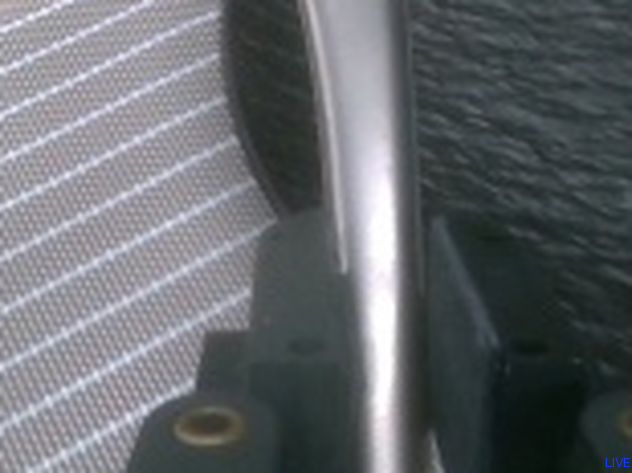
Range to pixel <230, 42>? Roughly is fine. 208 mm
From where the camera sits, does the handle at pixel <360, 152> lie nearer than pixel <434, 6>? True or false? true
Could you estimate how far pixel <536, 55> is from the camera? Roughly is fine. 220 mm
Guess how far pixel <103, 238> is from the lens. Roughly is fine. 212 mm
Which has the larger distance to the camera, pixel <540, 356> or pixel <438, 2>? pixel <438, 2>
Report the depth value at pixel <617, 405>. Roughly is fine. 75 mm
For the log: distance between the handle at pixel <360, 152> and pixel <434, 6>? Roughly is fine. 139 mm
